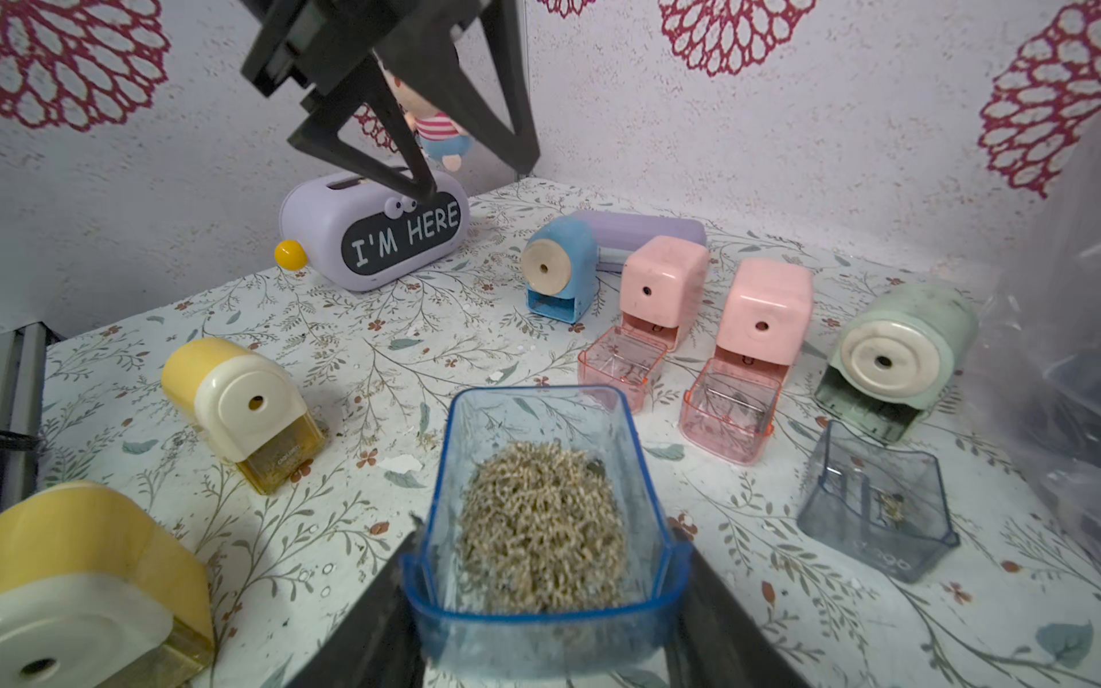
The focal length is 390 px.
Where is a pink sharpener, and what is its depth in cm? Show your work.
Position in the image: (758, 333)
Endpoints: (714, 452), (781, 262)
Size in the image = √((781 − 714)² + (452 − 262)²) = 201 px
Actual size ≈ 14.7 cm
Depth = focal length × actual size / size in the image = 390 × 14.7 / 201 = 28.5 cm
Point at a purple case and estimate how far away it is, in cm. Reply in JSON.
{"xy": [621, 230], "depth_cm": 44.7}
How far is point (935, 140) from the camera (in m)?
0.418
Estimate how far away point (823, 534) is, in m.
0.213
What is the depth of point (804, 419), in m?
0.285
